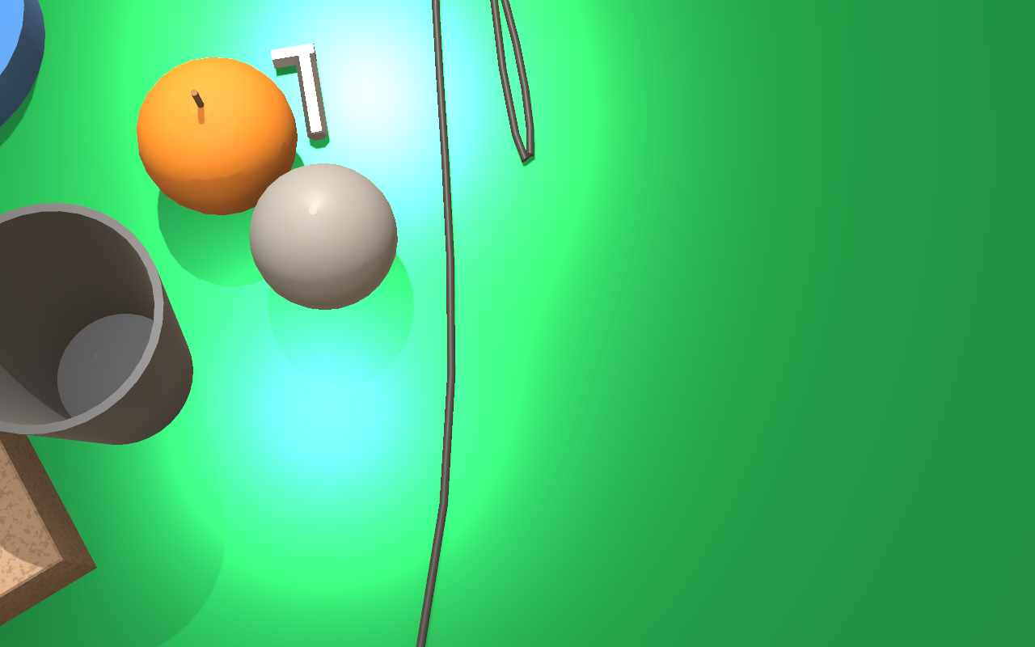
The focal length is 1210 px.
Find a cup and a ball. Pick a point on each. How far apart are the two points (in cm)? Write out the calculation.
Cup: pixel (85, 330), depth: about 48.2 cm
Ball: pixel (323, 236), depth: about 44.0 cm
Offset in the image plane: about 10.8 cm
Depth offset = 48.2 - 44.0 = 4.2 cm
Straight-line distance = sqrt(offset in the image plane^2 + depth offset^2) = sqrt(10.8^2 + 4.2^2) = 11.6 cm
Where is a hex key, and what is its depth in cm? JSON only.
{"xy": [306, 86], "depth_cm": 50.8}
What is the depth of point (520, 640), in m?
0.455
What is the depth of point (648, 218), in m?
0.502
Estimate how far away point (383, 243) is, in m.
0.454
